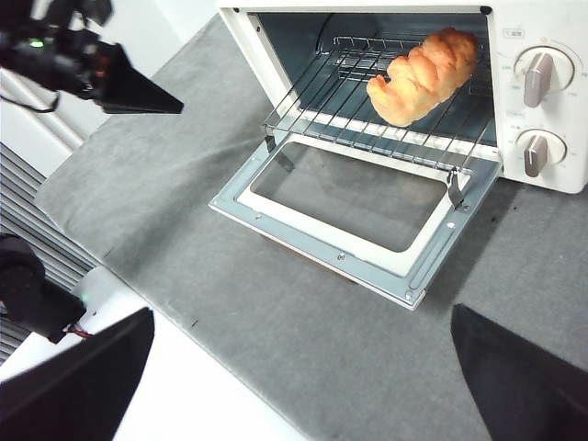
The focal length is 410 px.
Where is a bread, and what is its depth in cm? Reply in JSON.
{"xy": [425, 77], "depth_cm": 37.2}
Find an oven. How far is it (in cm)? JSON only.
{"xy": [368, 197], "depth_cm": 47.9}
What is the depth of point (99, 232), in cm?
64.4
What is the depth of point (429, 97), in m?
0.380
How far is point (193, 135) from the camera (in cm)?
70.2
